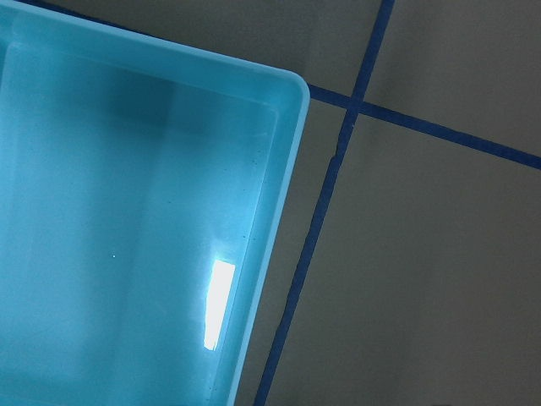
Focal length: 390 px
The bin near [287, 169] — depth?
The depth is 23.6 centimeters.

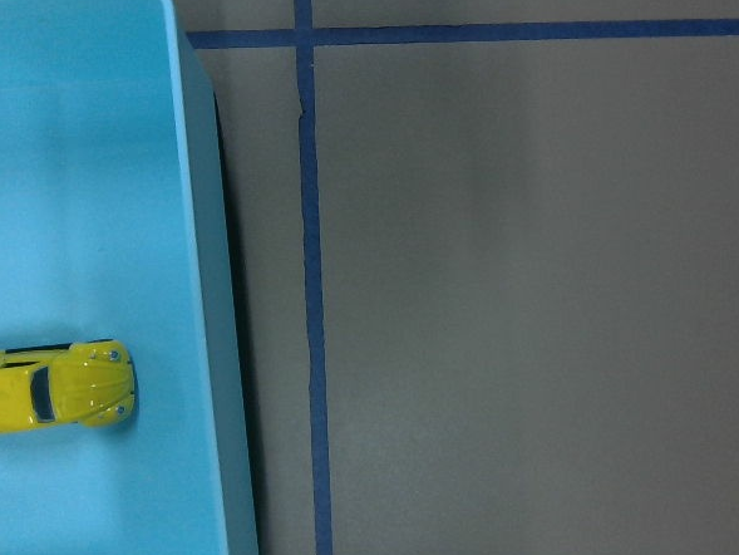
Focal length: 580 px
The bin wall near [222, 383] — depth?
The depth is 28.5 centimeters.

